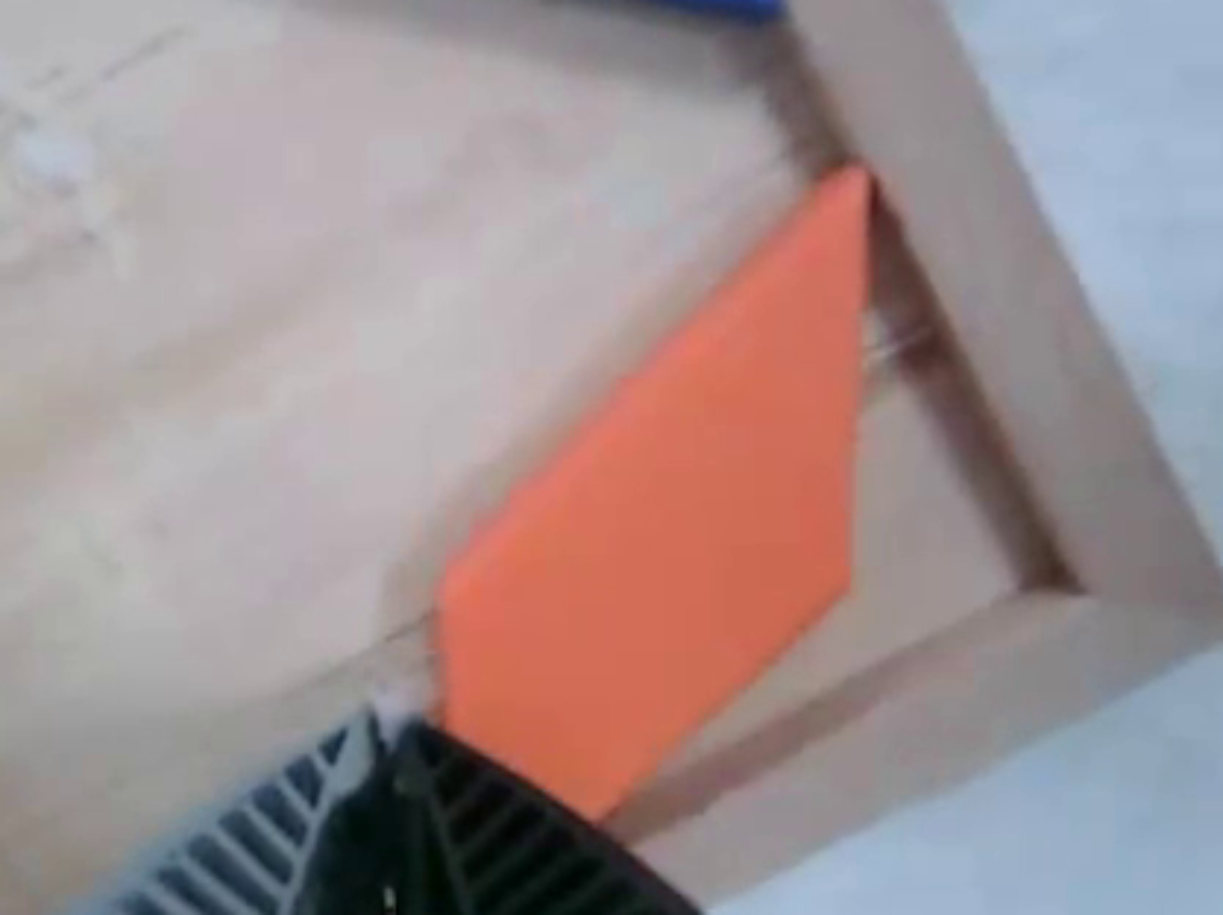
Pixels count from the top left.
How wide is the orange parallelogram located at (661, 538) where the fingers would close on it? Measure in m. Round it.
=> 0.03 meters
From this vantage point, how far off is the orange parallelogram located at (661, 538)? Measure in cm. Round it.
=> 11 centimeters
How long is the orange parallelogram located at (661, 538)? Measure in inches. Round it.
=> 2 inches
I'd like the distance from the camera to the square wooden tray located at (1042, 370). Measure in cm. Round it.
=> 11 centimeters
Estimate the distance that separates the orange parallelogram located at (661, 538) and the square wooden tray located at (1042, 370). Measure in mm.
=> 34 millimeters
